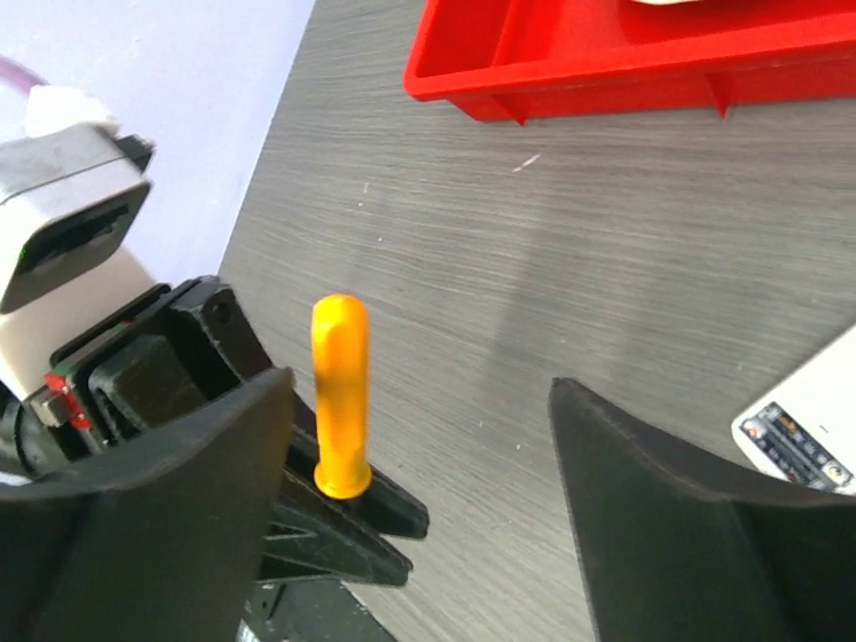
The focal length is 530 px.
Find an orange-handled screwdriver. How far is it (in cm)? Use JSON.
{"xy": [340, 317], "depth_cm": 13.9}
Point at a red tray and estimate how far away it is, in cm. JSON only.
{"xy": [471, 56], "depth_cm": 42.0}
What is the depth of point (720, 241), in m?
0.301
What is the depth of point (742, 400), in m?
0.277
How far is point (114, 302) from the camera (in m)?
0.174
